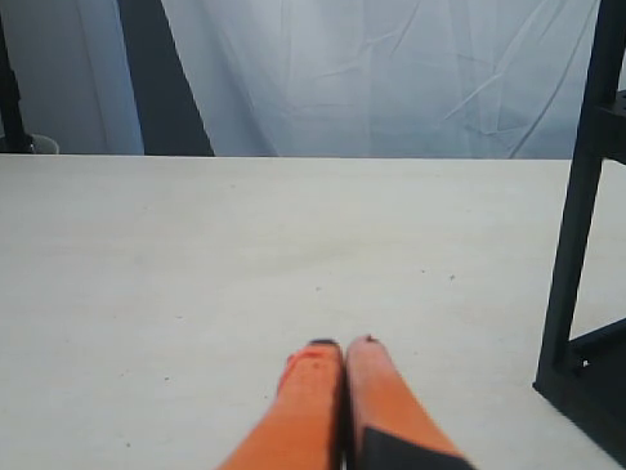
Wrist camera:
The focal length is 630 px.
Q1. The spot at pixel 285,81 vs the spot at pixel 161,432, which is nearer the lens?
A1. The spot at pixel 161,432

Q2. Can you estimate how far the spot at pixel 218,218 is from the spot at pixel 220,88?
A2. 0.28 m

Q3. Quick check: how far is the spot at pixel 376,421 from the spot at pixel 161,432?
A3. 0.32 m

